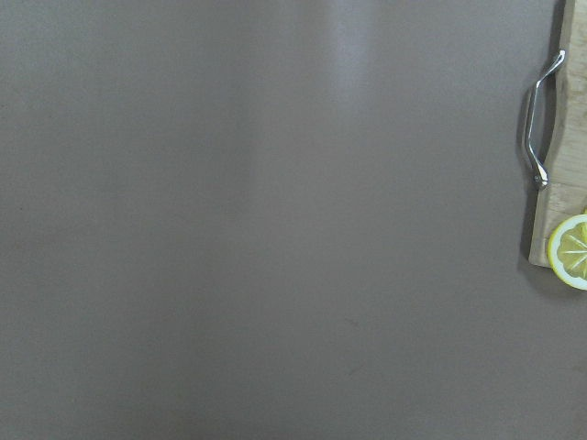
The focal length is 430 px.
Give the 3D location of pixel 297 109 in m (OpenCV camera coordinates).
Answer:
(0.003, -0.096, 0.361)

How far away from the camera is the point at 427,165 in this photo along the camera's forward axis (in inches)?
13.89

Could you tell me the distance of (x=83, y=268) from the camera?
1.152 feet

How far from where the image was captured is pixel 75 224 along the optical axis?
1.165ft

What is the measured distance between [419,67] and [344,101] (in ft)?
0.231

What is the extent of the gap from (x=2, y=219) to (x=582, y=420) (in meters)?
0.496

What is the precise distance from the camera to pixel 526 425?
1.081 ft

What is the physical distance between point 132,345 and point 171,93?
21.1 cm

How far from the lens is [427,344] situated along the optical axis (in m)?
0.338

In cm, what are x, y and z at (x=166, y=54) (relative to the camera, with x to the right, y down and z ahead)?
(-11.0, -14.5, 36.8)

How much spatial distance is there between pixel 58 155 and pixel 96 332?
15.2 cm

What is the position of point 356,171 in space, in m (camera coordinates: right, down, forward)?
(0.052, -0.042, 0.354)

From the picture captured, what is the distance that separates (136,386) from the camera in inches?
13.38

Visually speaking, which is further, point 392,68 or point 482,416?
point 392,68

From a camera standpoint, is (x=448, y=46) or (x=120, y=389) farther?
(x=448, y=46)

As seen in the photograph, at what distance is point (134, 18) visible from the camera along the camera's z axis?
14.66 inches

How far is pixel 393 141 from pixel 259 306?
0.576 feet

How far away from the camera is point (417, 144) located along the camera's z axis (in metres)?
0.355

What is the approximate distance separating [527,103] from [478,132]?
4.9 centimetres

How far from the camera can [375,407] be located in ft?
1.095
